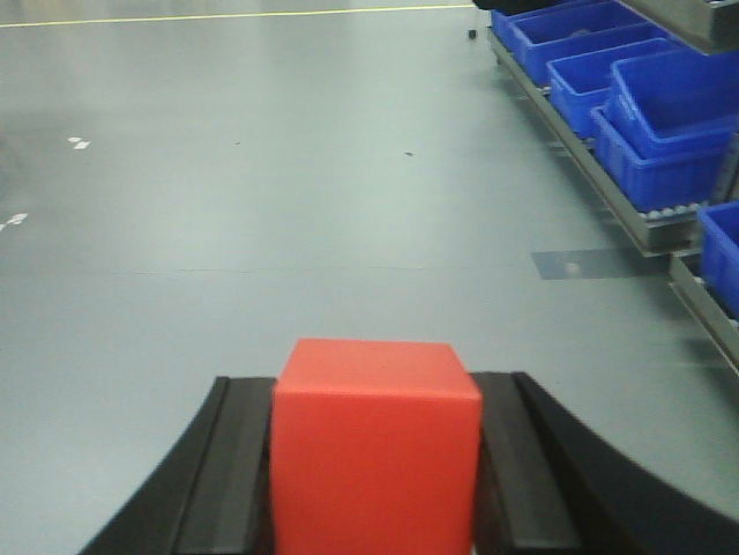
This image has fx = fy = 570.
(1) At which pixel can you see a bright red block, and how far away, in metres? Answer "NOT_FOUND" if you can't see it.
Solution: (x=375, y=444), 0.10 m
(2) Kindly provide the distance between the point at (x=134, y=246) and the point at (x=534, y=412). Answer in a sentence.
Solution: Taking depth into account, the point at (x=134, y=246) and the point at (x=534, y=412) are 1.99 m apart.
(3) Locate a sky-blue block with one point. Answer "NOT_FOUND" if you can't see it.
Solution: NOT_FOUND
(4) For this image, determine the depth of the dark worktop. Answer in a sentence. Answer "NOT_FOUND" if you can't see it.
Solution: NOT_FOUND
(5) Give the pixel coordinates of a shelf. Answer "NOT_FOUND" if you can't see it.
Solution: (x=601, y=174)
